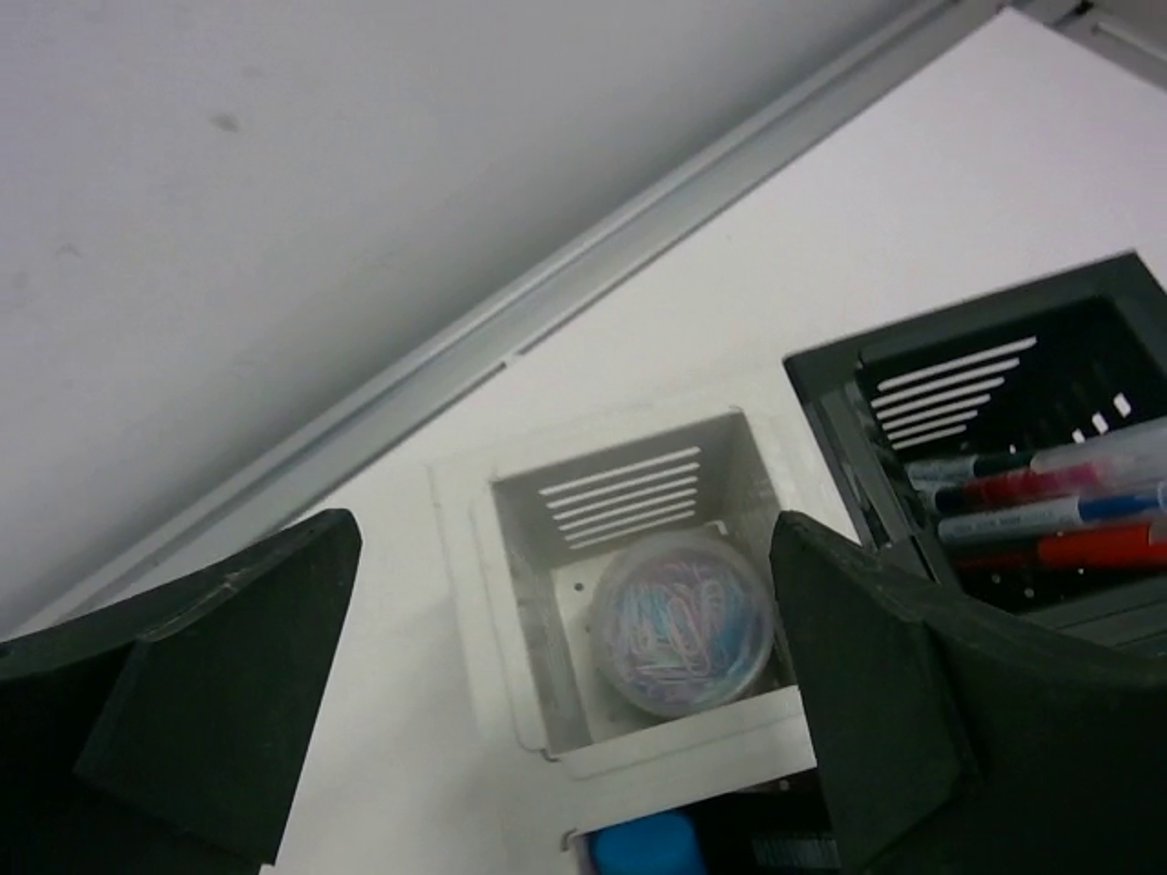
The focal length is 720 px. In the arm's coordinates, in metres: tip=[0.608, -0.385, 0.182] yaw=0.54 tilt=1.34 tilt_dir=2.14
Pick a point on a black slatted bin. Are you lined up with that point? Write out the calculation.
Black slatted bin: pixel (1054, 360)
Going straight down, the gripper lands at: (632, 660)
Gap right in the picture: about 0.144 m
Gap up in the picture: about 0.070 m
Picture right, in the arm's axes = (cos(yaw), sin(yaw)) = (cos(0.54), sin(0.54)) = (0.858, 0.514)
Picture up, in the arm's axes = (-sin(yaw), cos(yaw)) = (-0.514, 0.858)
Move = gap right * picture right + gap up * picture up = 0.144 * (0.858, 0.514) + 0.070 * (-0.514, 0.858) = (0.088, 0.134) m
New position = tip + move = (0.608, -0.385) + (0.088, 0.134) = (0.696, -0.251) m
Distance to move = sqrt(0.088^2 + 0.134^2) = 0.160 m
Lined up (within 0.02 m)? 0.160 >= 0.02, so no
